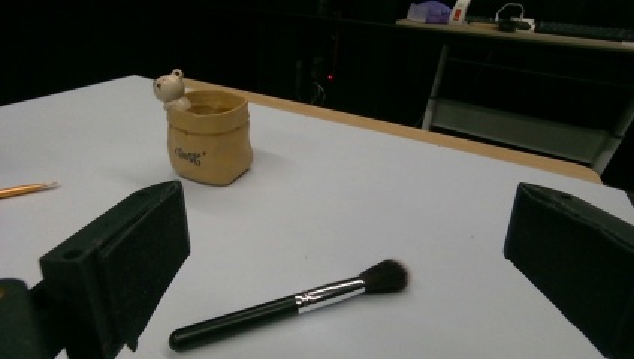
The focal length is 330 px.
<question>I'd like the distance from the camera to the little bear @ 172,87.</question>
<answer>About 11.4 inches</answer>
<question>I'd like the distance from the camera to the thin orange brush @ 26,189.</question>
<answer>About 11.9 inches</answer>
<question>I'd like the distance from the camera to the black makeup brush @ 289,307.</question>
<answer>About 7.7 inches</answer>
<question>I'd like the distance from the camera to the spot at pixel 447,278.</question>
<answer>About 9.2 inches</answer>
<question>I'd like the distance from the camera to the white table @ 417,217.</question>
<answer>About 11.6 inches</answer>
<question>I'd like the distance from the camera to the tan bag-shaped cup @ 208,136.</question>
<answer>About 11.6 inches</answer>
